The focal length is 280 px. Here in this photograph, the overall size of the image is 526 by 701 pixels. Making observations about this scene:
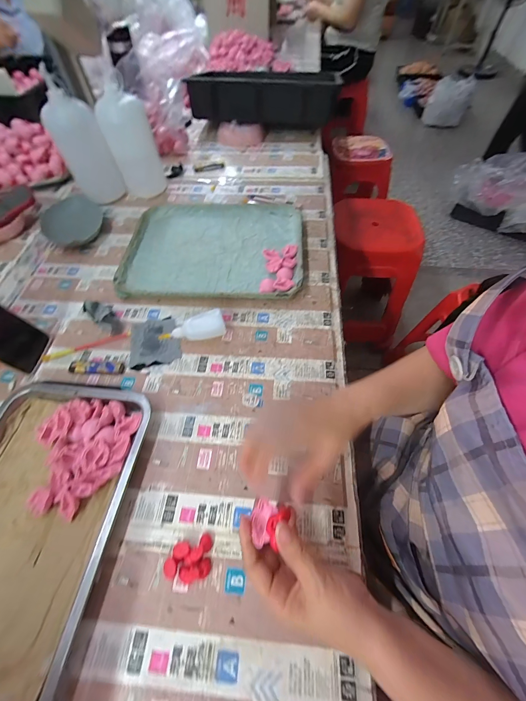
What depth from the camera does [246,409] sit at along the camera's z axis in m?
0.383

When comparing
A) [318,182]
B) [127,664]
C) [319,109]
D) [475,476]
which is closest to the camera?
[475,476]

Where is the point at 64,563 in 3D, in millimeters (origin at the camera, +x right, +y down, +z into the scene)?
(-211, 227, 295)

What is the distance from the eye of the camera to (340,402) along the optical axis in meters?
0.300

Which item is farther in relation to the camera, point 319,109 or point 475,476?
point 319,109

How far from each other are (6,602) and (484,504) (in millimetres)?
457

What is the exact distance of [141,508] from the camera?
0.322m

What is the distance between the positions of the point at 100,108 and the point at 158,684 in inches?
33.21

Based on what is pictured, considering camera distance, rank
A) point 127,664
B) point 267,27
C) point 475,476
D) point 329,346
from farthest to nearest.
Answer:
point 267,27 → point 329,346 → point 127,664 → point 475,476

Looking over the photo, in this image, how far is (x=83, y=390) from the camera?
0.384 m

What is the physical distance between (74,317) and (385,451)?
551 millimetres

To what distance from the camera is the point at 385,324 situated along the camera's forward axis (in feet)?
3.661

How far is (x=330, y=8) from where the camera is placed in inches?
62.93

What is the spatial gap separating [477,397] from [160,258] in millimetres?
541

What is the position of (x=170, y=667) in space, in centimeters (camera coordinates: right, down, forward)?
(-8.5, 28.9, 25.2)

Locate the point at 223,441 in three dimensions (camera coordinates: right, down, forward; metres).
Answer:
(-0.051, 0.119, 0.361)

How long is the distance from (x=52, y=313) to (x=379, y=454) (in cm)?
58.7

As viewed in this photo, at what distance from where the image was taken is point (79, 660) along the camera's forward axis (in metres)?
0.256

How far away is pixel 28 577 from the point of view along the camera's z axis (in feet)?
0.946

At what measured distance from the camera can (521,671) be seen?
0.188m

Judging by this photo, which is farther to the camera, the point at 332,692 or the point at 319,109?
the point at 319,109

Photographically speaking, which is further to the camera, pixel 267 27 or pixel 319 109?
pixel 267 27

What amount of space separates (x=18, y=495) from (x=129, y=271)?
37.7cm
